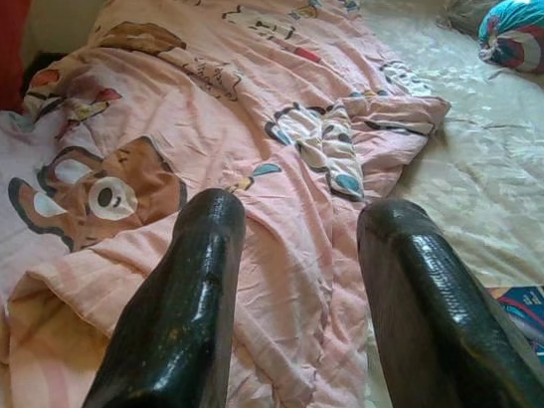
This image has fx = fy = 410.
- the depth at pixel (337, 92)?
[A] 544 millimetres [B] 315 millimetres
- [A] 544 millimetres
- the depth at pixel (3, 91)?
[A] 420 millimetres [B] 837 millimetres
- [A] 420 millimetres
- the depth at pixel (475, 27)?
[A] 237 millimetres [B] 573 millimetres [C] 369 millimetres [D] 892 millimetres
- [D] 892 millimetres
